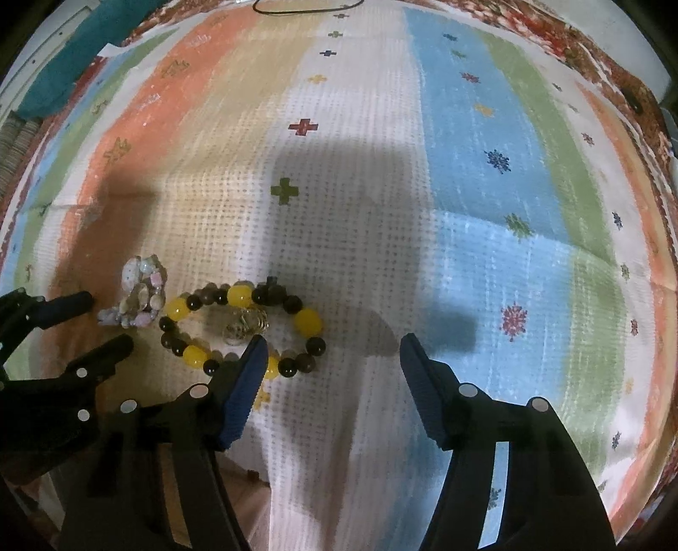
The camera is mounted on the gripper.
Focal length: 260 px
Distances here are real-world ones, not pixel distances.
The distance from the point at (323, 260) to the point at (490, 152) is 15 centimetres.
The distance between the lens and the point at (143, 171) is 15 centimetres.
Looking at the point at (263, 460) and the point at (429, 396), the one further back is the point at (263, 460).
